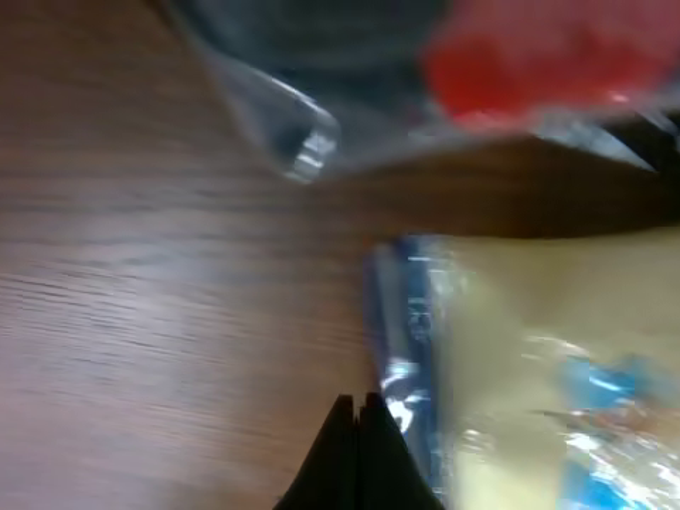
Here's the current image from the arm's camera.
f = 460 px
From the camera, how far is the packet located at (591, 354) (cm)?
Approx. 10.1 centimeters

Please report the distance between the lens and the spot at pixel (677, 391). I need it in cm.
Approx. 10.0 centimeters

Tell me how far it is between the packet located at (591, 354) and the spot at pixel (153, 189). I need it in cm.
Approx. 11.1 centimeters

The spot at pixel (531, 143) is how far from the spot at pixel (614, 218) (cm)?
Approx. 2.4 centimeters

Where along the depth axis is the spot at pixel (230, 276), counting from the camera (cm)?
Approx. 12.3 centimeters

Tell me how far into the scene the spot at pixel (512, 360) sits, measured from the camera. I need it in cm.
Approx. 10.7 centimeters

